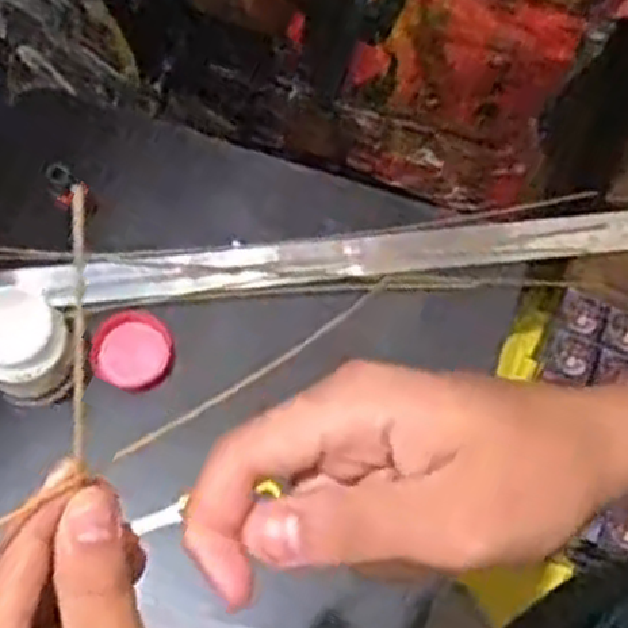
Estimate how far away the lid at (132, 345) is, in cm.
71.2
